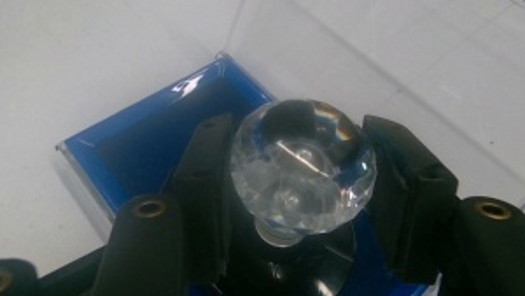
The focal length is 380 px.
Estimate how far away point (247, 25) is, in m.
0.228
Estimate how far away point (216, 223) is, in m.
0.078
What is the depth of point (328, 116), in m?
0.088
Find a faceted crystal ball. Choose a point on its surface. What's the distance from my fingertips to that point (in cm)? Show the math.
Where the fingertips would meet: pixel (297, 160), depth ~ 11.2 cm
Faceted crystal ball: pixel (301, 163), depth ~ 8.3 cm
Ahead = object depth - fingertip depth = 8.3 - 11.2 = -2.9 cm
Right of the fingertips ~ -0.1 cm
Down from the fingertips ~ -0.1 cm
Total distance = sqrt(ahead**2 + right**2 + down**2) = sqrt((-2.9)**2 + (-0.1)**2 + (-0.1)**2) = 2.9 cm
